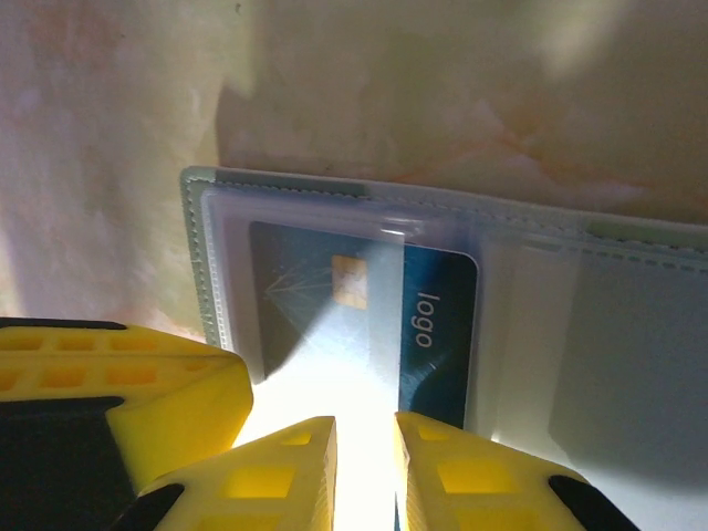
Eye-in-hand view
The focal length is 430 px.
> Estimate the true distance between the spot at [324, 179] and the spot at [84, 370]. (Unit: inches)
2.6in
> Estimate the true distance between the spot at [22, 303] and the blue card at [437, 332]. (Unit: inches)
11.1in
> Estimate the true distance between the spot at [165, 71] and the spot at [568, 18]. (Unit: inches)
4.1in
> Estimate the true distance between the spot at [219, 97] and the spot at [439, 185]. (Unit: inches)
2.6in
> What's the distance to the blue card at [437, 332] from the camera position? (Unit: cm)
8.5cm
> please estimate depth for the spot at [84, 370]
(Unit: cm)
9.1cm
